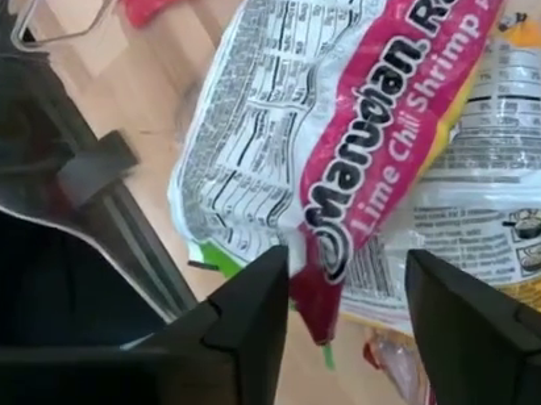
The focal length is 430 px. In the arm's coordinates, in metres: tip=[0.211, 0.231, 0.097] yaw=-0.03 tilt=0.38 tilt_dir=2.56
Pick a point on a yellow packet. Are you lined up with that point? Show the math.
Yellow packet: at (520, 217)
Where the gripper would land: (350, 265)
Offset right in the picture ≈ 0.043 m
Offset up in the picture ≈ 0.010 m
Picture right, in the arm's axes = (cos(yaw), sin(yaw)) = (cos(-0.03), sin(-0.03)) = (1.000, -0.030)
Picture up, in the arm's axes = (-sin(yaw), cos(yaw)) = (0.030, 1.000)
Move = offset right × picture right + offset up × picture up = 0.043 × (1.000, -0.030) + 0.010 × (0.030, 1.000) = (0.043, 0.009) m
Target = tip + move = (0.211, 0.231) + (0.043, 0.009) = (0.254, 0.240) m
Length of the move = √(0.043² + 0.009²) = 0.044 m
Lined up (within 0.02 m)? 0.044 ≥ 0.02, so no
